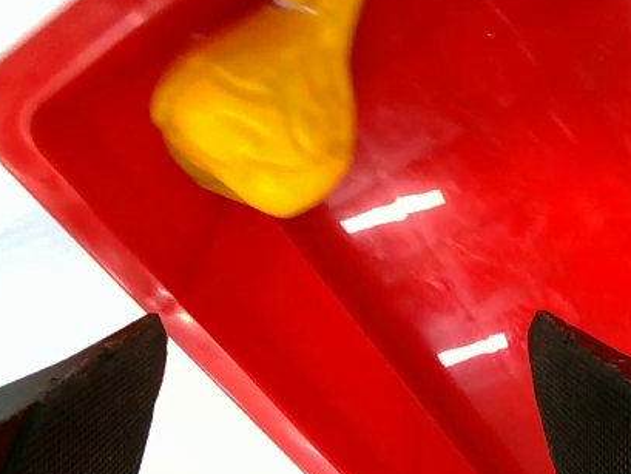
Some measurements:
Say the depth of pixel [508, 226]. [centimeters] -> 23.3 centimeters
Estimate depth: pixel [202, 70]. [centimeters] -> 15.5 centimeters
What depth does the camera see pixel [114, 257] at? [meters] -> 0.161 meters
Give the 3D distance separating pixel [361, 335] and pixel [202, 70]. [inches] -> 5.5 inches
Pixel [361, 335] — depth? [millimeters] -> 254 millimeters
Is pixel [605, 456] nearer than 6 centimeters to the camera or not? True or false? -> false
